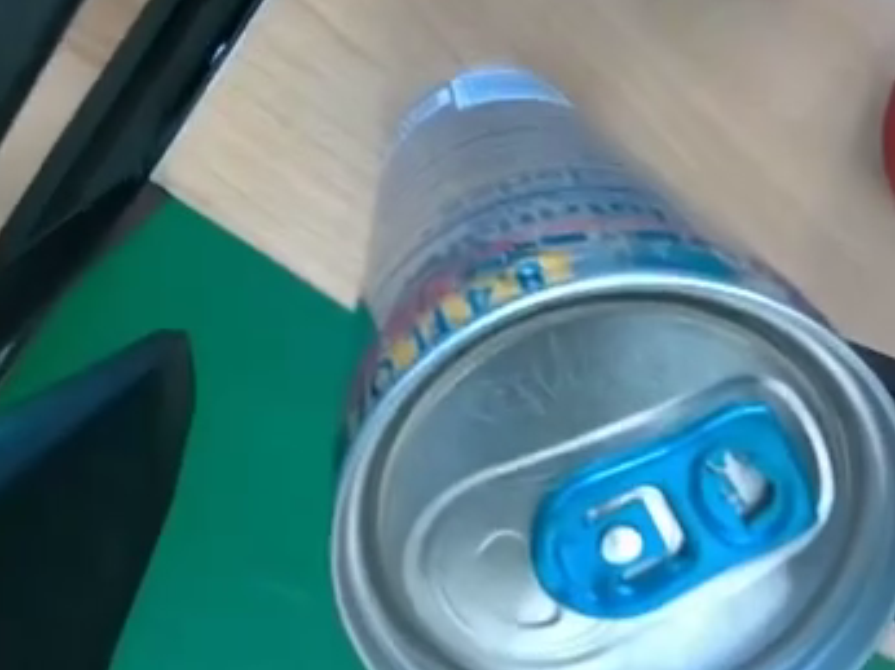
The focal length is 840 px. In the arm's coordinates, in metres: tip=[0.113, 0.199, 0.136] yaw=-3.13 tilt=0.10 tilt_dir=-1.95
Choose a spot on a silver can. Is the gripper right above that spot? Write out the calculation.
Silver can: at (629, 508)
Spot straight below the gripper: (498, 370)
Gap right in the image ≈ 0.007 m
Gap up in the image ≈ 0.004 m
Image right, in the arm's axes = (cos(yaw), sin(yaw)) = (cos(-3.13), sin(-3.13)) = (-1.000, -0.012)
Image up, in the arm's axes = (-sin(yaw), cos(yaw)) = (0.012, -1.000)
Move = gap right × image right + gap up × image up = 0.007 × (-1.000, -0.012) + 0.004 × (0.012, -1.000) = (-0.007, -0.004) m
Target = tip + move = (0.113, 0.199) + (-0.007, -0.004) = (0.106, 0.195) m
Distance to move = √((-0.007)² + (-0.004)²) = 0.008 m
Lined up (within 0.02 m)? 0.008 < 0.02, so yes
